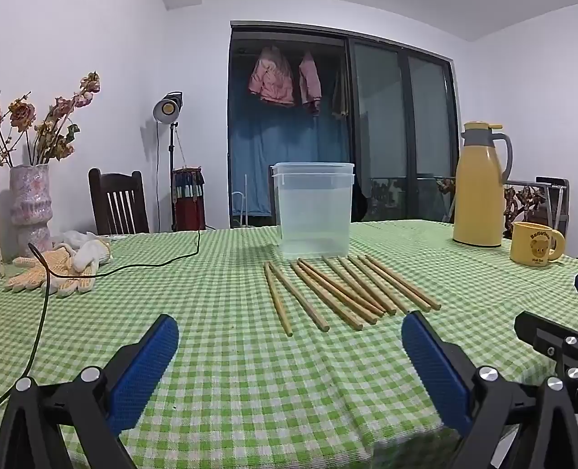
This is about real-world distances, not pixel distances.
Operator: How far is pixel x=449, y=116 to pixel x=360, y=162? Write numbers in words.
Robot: four feet
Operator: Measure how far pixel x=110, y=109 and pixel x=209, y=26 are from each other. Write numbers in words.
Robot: four feet
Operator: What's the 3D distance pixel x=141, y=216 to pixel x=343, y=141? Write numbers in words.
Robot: nine feet
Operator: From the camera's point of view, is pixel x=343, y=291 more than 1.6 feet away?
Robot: nope
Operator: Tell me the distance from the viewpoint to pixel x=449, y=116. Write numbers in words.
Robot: eight feet
